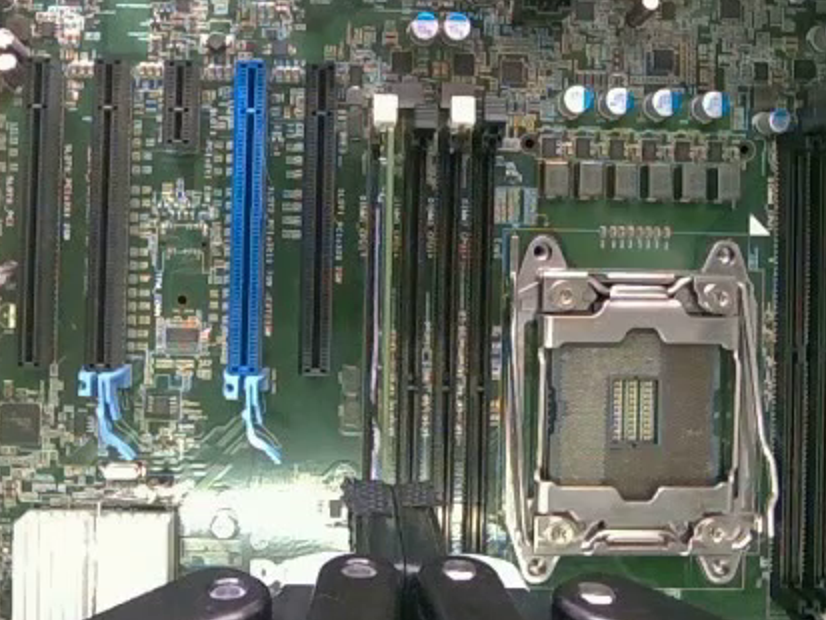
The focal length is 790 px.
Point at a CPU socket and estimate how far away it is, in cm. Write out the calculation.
Pixel: (637, 453)
Opposite edges: (638, 552), (641, 270)
Size in the image = √((641 − 638)² + (552 − 270)²) = 282 px
Actual size ≈ 8.4 cm
Distance = focal length × actual size ÷ size in the image = 790 × 8.4 ÷ 282 = 23.5 cm
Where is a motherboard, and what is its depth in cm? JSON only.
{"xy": [511, 219], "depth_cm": 23.8}
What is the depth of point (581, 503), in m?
0.232
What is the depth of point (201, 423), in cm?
23.5
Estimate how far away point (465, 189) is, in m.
0.238
